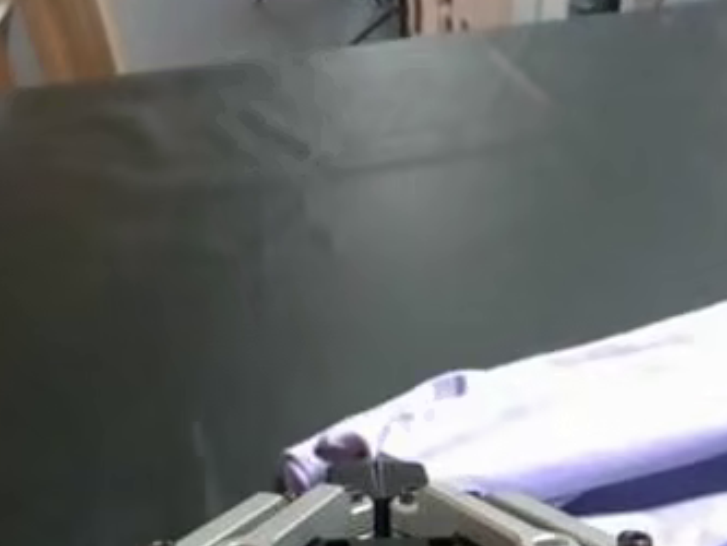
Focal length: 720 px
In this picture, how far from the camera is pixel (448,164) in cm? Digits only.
46

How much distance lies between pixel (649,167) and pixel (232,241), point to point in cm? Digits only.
25

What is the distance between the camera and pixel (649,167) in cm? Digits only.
44

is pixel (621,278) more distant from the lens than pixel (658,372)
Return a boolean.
True

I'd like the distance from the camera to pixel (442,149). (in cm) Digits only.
47

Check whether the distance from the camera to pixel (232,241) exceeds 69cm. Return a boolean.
False

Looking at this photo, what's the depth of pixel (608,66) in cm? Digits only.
55

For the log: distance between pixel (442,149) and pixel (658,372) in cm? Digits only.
24

